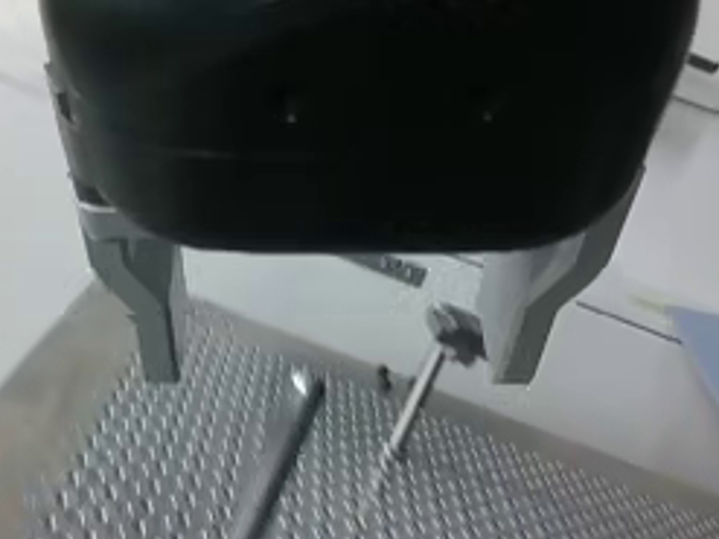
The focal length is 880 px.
Operator: please estimate depth for the surface at (109, 455)
Robot: 18.4 inches
Operator: For the surface at (208, 418) and the surface at (33, 458), which is farther from the camera?
Robot: the surface at (208, 418)
Operator: depth of the surface at (353, 362)
Robot: 29.8 inches
Operator: I need to know which is nearer the camera, the surface at (700, 313) or the surface at (470, 415).
Robot: the surface at (470, 415)
Operator: What's the camera depth reading for the surface at (644, 202)?
Robot: 54.7 inches
